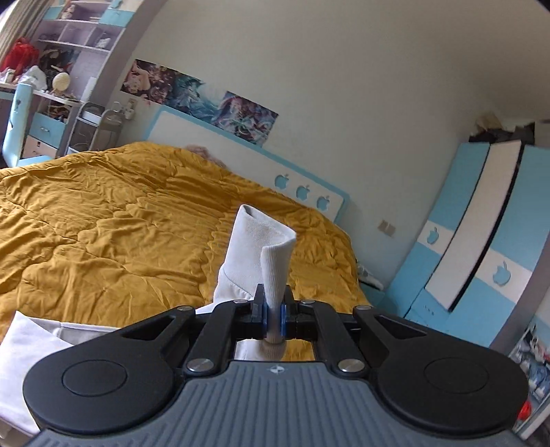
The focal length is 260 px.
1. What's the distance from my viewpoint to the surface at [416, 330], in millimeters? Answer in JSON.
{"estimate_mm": 73}
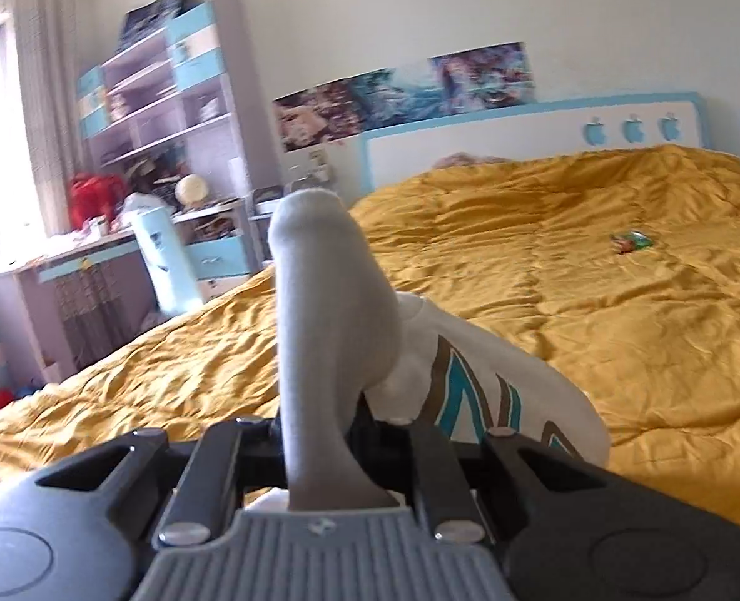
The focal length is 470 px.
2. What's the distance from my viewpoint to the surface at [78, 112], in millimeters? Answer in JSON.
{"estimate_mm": 2338}
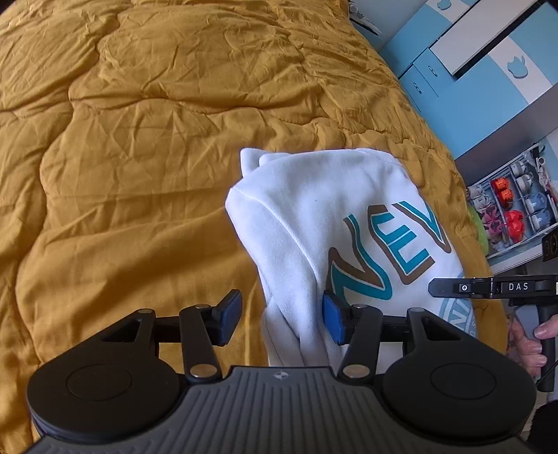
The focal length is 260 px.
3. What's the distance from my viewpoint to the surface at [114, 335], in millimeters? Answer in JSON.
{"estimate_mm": 71}
